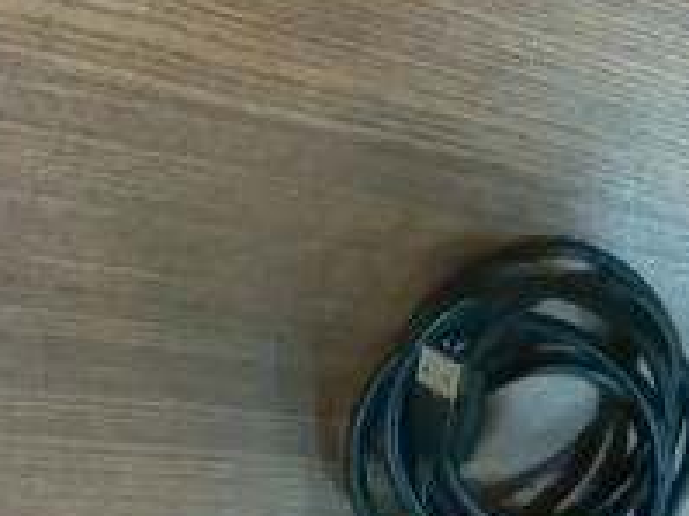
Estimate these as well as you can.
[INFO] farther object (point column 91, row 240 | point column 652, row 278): point column 652, row 278
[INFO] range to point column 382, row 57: 0.295 m
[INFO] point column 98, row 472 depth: 0.299 m
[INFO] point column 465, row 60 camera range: 0.303 m
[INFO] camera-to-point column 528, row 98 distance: 0.313 m
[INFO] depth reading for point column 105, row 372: 0.292 m
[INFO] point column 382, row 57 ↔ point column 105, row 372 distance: 0.108 m
